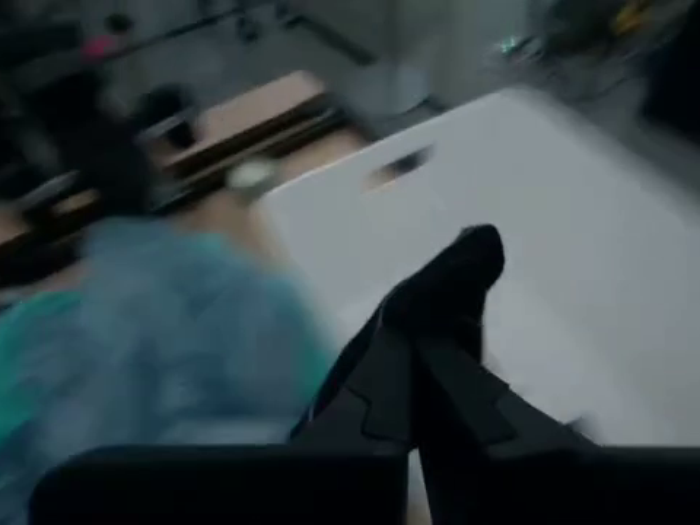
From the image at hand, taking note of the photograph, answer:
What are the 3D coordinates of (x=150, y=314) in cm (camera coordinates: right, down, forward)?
(-16.9, 4.4, 40.4)

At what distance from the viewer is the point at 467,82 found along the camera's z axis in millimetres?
2127

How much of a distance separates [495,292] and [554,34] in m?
2.238

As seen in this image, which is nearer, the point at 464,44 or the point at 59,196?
the point at 59,196

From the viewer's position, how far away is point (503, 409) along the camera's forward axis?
6.6 cm

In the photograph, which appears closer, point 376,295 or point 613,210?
point 613,210

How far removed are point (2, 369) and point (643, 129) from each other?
2.196 m

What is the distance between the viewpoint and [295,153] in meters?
0.758

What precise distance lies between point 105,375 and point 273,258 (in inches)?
11.25

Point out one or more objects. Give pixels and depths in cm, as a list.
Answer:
- dark sock (455, 285): 10.4 cm

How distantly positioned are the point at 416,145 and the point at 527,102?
12.4 cm

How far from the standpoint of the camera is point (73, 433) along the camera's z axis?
1.281 ft

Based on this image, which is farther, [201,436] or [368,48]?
[368,48]

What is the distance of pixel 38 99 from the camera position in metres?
0.412

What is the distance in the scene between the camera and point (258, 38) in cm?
241.6

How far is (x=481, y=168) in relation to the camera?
53.6cm

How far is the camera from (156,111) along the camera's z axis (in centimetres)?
45.4

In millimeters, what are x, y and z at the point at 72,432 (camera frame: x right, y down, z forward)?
(-228, 140, 391)
